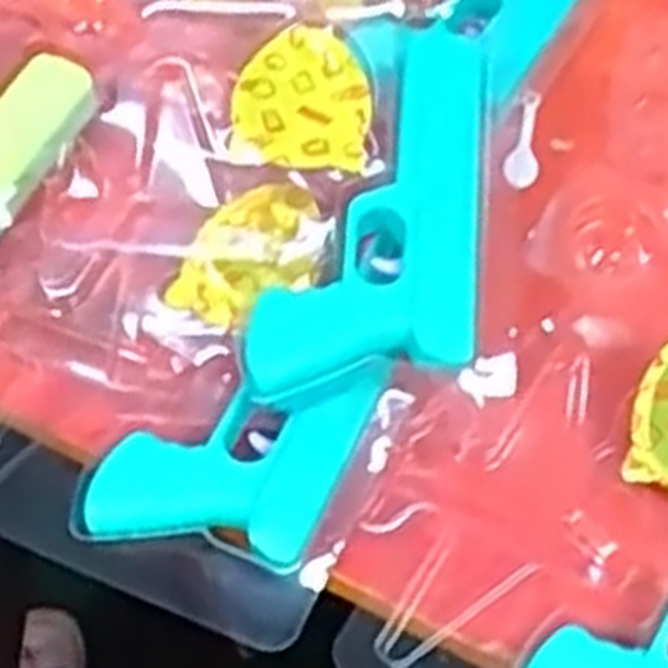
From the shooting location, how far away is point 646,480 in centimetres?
35.4

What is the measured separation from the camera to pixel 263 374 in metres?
0.351

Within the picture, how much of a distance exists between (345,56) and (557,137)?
0.086 meters

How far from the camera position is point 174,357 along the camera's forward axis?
0.383 meters

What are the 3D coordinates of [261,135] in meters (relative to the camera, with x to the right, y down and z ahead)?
(-0.021, -0.057, 0.373)

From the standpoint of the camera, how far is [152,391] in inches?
15.00

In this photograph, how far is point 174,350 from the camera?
38.5cm

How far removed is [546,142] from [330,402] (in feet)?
0.435

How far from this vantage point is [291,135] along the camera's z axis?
0.372m

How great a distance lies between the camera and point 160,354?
1.260 feet

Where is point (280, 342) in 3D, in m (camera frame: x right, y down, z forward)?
(-0.015, 0.002, 0.354)

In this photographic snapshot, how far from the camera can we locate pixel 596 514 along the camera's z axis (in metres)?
0.356

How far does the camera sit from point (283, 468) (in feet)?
1.157

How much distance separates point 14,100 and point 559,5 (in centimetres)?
18.0

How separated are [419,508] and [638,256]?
4.28 inches

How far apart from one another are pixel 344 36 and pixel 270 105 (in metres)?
0.033

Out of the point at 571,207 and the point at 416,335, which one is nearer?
the point at 416,335

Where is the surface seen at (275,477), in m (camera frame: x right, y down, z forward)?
(-0.016, 0.039, 0.351)

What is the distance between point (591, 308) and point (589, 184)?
0.038m
